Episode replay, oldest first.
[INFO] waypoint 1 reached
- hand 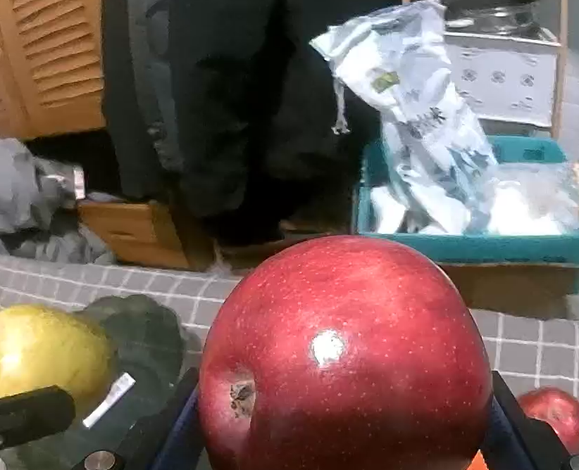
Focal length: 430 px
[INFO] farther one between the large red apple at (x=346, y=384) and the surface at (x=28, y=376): the surface at (x=28, y=376)
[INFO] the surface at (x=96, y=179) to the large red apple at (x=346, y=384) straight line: 1196 mm
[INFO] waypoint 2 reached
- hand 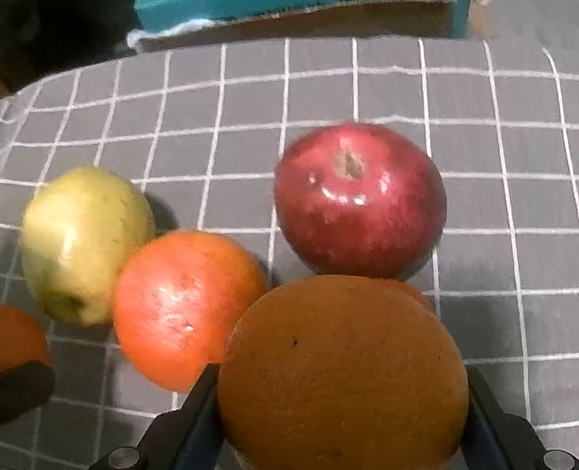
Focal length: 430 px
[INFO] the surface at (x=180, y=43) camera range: 420 mm
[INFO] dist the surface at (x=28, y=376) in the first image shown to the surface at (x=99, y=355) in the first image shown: 35 mm
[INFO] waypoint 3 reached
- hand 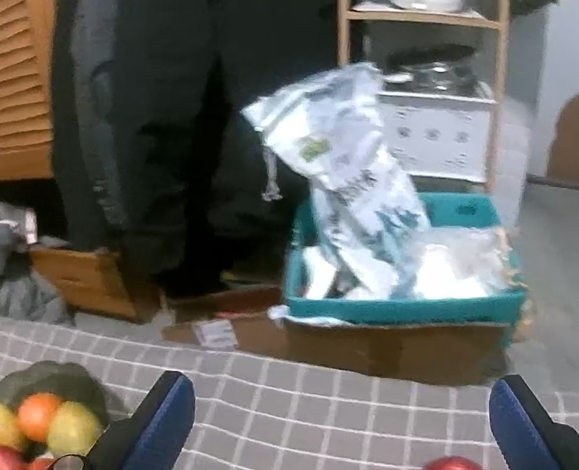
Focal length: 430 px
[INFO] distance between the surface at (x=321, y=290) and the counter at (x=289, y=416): 262 mm
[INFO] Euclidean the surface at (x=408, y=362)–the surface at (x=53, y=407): 507 mm
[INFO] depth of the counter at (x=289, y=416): 418 mm
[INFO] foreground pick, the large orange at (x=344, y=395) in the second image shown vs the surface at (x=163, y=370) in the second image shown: the large orange at (x=344, y=395) in the second image shown
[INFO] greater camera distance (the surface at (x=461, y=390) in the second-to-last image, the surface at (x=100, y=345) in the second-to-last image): the surface at (x=100, y=345) in the second-to-last image
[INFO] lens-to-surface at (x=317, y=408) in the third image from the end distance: 78 mm
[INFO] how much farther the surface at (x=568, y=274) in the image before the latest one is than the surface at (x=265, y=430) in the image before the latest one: 95 mm
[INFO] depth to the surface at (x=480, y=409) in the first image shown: 84 mm
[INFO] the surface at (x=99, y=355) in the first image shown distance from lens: 167 mm
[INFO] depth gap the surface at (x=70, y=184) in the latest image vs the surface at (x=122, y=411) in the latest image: 301 mm
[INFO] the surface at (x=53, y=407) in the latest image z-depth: 407 mm
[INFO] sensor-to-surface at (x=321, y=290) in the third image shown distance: 654 mm
